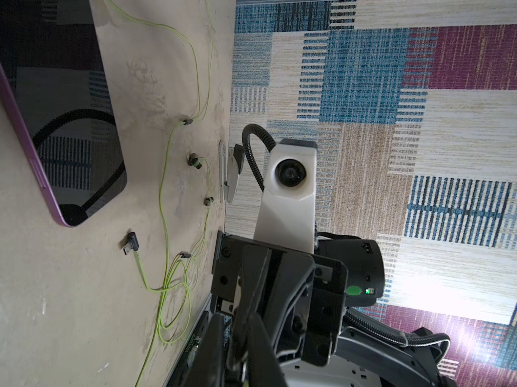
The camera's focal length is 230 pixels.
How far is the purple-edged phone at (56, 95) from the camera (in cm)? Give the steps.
Physical size ~ 6.7 cm
Opposite edges: (9, 116), (104, 75)
Apparent size = sqrt((104 - 9)**2 + (116 - 75)**2) = 103 px
Depth = focal length * physical size / apparent size = 230 * 6.7 / 103 = 15.0 cm
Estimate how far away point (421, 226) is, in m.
0.610
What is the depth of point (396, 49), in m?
0.546
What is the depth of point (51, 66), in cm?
13.0
